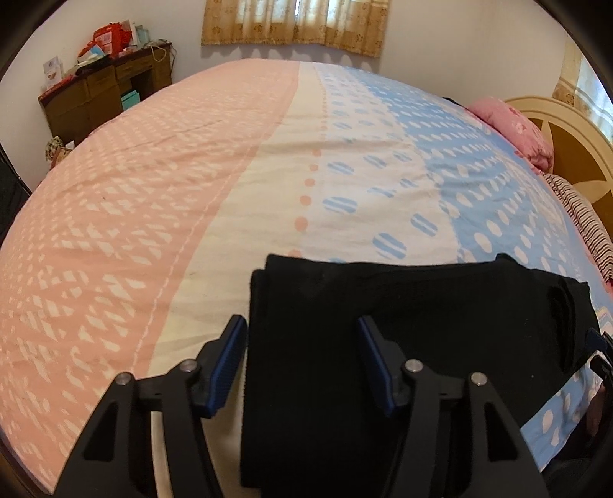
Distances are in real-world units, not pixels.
Input: Judging from the image, how far is the spot at pixel (x=128, y=369) from the spot at pixel (x=482, y=333)? Roughly is fine.
Output: Looks like 23 cm.
Input: checking depth order, the spot at pixel (x=315, y=357) or the spot at pixel (x=180, y=164) nearer the camera?
Output: The spot at pixel (x=315, y=357).
Input: Tell me which of the spot at pixel (x=443, y=174) and the spot at pixel (x=321, y=349) sits nearer to the lens.
Output: Should be the spot at pixel (x=321, y=349).
Input: What's the camera's distance to the spot at pixel (x=310, y=171)? Roughly is fine.
Output: The camera is 22 cm from the spot at pixel (x=310, y=171).
Input: The spot at pixel (x=482, y=333) vs the spot at pixel (x=128, y=369): is the first one nearer the camera?
Output: no
